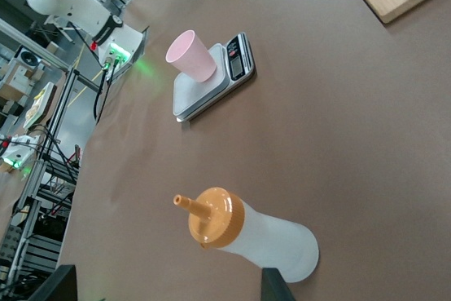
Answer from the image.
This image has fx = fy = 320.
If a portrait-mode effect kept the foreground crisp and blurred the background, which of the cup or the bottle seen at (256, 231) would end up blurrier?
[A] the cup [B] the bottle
[A]

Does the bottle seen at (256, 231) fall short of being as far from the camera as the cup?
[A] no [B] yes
[B]

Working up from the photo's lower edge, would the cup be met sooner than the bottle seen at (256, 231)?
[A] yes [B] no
[B]

